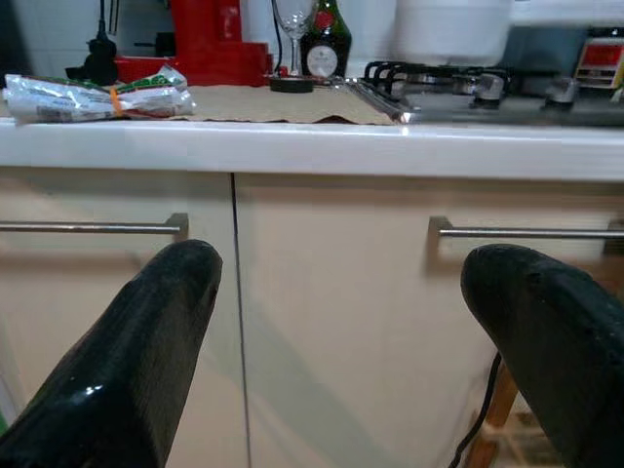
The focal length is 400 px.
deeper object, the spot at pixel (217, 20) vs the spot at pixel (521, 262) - the spot at pixel (217, 20)
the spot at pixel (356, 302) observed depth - 16.5 in
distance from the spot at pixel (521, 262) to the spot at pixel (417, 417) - 19.0 in
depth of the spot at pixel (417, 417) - 19.6 in
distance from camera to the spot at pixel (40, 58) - 31.8 in
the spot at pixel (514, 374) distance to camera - 3.4 in
